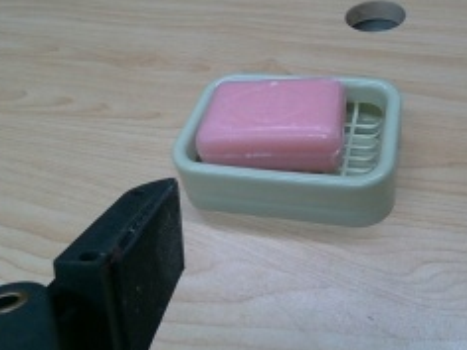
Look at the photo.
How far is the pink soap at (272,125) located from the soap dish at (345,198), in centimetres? 5.3 centimetres.
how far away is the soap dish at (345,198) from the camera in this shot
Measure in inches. 8.5 inches.
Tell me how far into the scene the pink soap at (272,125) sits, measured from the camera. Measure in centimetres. 22.3 centimetres.
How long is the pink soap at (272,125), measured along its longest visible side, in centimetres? 7.6 centimetres.
